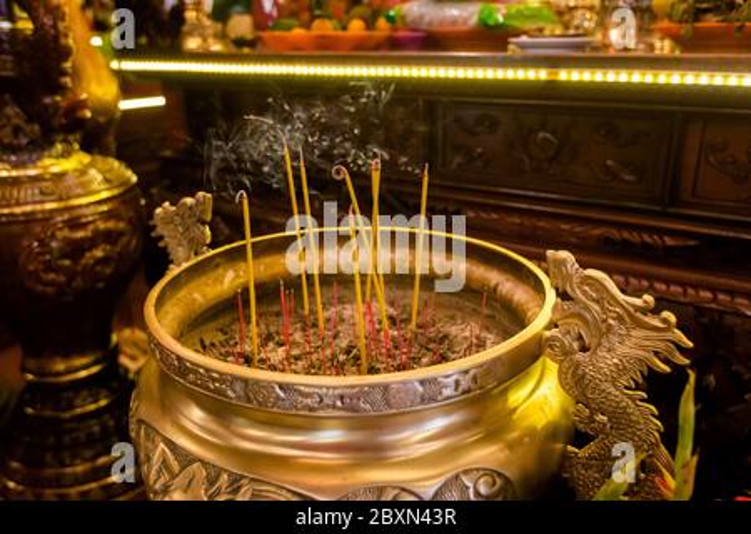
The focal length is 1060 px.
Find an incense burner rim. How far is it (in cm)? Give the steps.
Pixel: (341, 381)
Edge pixels: (151, 337), (548, 321)
Apparent size = sqrt((548 - 151)**2 + (337 - 321)**2) = 397 px
Actual size ~ 32.2 cm
Depth = focal length * actual size / apparent size = 1060 * 32.2 / 397 = 86.0 cm
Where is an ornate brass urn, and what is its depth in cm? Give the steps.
Pixel: (391, 409)
Edge pixels: (131, 409), (681, 359)
Apparent size = sqrt((681 - 131)**2 + (409 - 359)**2) = 552 px
Actual size ~ 43.3 cm
Depth = focal length * actual size / apparent size = 1060 * 43.3 / 552 = 83.1 cm
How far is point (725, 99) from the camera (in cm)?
112.7
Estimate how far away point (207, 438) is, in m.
0.84
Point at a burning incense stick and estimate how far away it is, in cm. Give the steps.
Pixel: (316, 252)
Edge pixels: (301, 152), (322, 342)
Apparent size = sqrt((322 - 301)**2 + (342 - 152)**2) = 191 px
Actual size ~ 17.9 cm
Depth = focal length * actual size / apparent size = 1060 * 17.9 / 191 = 99.3 cm
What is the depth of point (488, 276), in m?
1.04
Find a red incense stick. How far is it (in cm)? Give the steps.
Pixel: (241, 329)
Edge pixels: (239, 289), (241, 362)
Apparent size = sqrt((241 - 239)**2 + (362 - 289)**2) = 73 px
Actual size ~ 6.9 cm
Depth = focal length * actual size / apparent size = 1060 * 6.9 / 73 = 100.2 cm
